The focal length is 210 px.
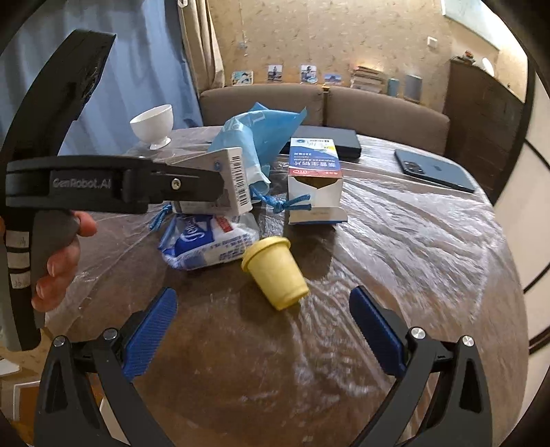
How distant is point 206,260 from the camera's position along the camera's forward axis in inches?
5.66

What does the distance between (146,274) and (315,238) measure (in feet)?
0.480

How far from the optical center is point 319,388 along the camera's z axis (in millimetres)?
96

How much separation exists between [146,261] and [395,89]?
174.4 centimetres

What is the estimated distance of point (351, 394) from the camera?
90mm

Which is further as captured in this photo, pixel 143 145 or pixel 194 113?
pixel 194 113

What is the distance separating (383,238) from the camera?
0.533 feet

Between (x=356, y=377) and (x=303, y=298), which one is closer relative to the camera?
(x=356, y=377)

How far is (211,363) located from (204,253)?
74 millimetres

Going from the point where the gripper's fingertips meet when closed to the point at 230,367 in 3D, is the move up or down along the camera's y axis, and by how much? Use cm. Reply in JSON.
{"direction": "down", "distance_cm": 4.5}

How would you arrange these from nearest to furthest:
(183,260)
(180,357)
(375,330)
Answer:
(375,330) < (180,357) < (183,260)

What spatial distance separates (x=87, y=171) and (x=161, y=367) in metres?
0.125

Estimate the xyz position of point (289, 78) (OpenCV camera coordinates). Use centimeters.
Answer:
(18.5, -115.4, 127.9)

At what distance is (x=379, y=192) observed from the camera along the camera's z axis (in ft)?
0.666

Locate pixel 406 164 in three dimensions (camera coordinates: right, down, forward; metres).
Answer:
(0.191, -0.092, 0.230)

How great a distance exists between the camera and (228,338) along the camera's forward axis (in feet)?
0.404

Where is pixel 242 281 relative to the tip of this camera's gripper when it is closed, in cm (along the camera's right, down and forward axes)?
(-1.8, -0.1, 2.1)

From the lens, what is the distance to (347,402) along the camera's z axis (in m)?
0.087

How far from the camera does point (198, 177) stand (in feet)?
0.347

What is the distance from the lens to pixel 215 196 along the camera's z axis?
0.120 m

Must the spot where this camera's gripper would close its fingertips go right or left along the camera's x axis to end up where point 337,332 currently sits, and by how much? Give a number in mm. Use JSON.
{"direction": "right", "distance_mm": 44}

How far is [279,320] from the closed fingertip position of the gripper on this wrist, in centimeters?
2.2

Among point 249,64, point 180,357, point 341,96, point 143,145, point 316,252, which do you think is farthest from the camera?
point 249,64

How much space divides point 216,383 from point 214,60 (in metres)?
1.745

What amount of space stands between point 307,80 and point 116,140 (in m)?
1.332

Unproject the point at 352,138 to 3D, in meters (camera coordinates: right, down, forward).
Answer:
(0.125, -0.136, 0.265)
